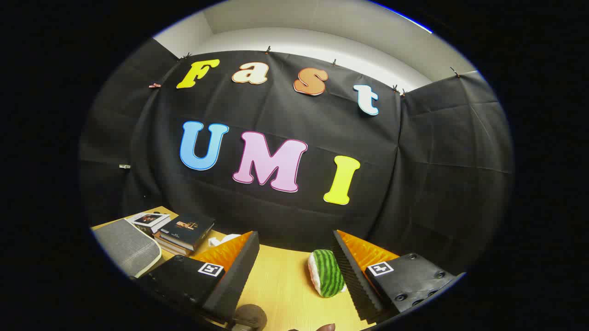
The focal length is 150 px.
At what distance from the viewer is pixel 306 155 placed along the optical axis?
2.630 feet

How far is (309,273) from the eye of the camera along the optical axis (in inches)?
18.80

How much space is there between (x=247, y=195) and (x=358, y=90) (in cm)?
101.4

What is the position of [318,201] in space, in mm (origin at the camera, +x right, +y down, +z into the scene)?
(106, 193, 825)

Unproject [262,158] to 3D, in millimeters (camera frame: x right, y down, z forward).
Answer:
(-190, -77, 776)

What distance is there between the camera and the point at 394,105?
0.85 meters

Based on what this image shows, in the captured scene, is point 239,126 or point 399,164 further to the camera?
point 399,164

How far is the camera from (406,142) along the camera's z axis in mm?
818

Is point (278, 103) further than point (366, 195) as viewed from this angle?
No

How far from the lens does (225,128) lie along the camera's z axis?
0.74m

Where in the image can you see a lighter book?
(149, 220)

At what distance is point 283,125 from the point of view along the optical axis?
774 mm

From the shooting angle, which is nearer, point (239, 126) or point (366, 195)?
point (239, 126)

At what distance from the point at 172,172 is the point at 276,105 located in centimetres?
79.1

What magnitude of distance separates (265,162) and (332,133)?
16.07 inches

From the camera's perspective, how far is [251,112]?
0.75 meters

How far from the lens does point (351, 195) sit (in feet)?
2.78

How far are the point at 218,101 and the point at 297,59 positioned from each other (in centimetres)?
60.2
